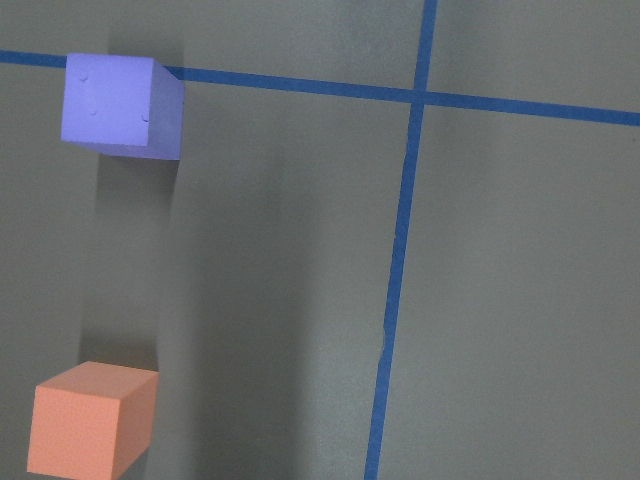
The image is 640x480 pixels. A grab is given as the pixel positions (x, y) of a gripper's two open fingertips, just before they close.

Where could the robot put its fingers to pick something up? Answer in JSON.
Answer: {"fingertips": [[120, 170], [125, 50]]}

